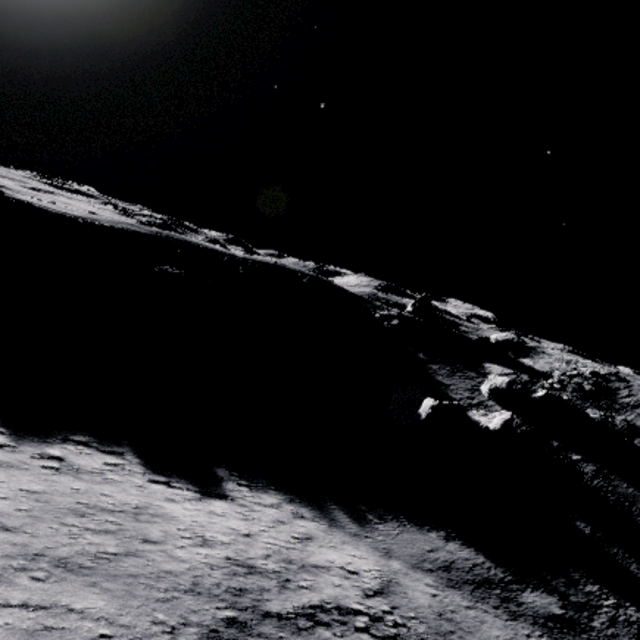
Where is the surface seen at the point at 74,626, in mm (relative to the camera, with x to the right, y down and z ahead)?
(-5407, 6720, 11036)

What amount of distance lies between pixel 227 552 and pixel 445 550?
10.5 metres

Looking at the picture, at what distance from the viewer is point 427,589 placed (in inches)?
714

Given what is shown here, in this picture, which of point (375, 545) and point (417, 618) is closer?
point (417, 618)

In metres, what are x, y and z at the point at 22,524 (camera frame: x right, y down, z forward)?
(-8.24, 5.64, 13.73)

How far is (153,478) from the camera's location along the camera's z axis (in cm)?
1859

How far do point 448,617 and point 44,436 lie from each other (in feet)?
53.3

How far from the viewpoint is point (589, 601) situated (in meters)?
21.0

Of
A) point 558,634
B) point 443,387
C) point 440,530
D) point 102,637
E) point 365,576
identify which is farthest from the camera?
point 443,387

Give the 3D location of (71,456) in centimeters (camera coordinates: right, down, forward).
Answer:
(-920, 502, 1811)

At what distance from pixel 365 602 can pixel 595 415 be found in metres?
28.1

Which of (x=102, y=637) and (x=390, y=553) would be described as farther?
(x=390, y=553)

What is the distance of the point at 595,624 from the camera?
64.7 ft

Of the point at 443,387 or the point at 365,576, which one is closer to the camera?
the point at 365,576

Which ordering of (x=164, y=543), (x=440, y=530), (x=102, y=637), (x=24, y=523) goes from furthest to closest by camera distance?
(x=440, y=530), (x=164, y=543), (x=24, y=523), (x=102, y=637)

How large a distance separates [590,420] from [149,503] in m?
31.9

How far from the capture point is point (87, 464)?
1800 centimetres

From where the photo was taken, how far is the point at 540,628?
18.5m

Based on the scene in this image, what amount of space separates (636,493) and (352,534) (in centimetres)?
1984

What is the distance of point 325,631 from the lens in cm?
1375

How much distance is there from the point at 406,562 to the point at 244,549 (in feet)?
23.7

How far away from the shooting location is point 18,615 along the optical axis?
35.5 feet

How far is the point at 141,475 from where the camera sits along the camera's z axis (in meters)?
18.5
